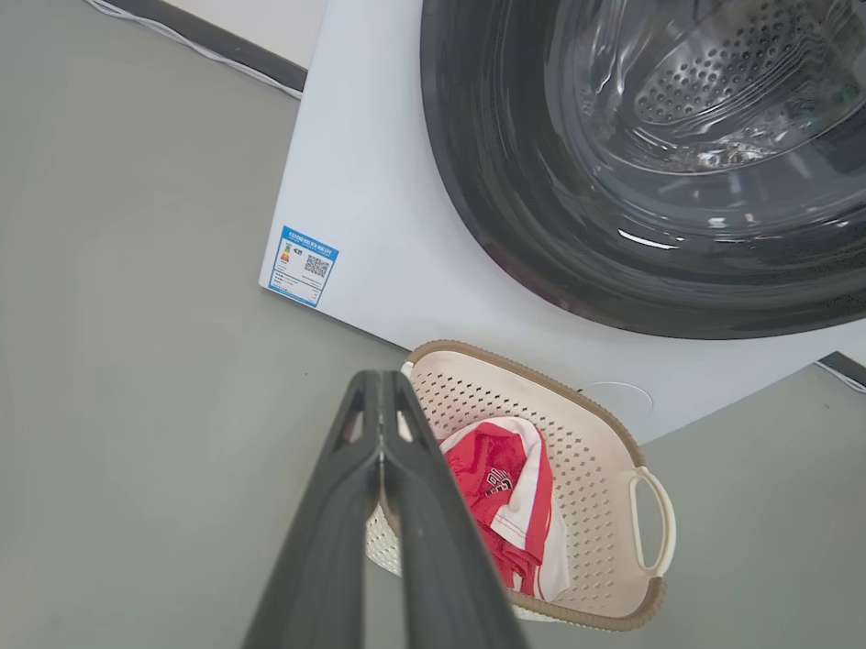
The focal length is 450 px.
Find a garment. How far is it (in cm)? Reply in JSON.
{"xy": [496, 456], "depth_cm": 57.3}
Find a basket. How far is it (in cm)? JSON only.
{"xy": [472, 386], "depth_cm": 58.0}
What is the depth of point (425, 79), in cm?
33.9
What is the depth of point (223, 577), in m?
0.42
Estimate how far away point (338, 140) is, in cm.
42.0
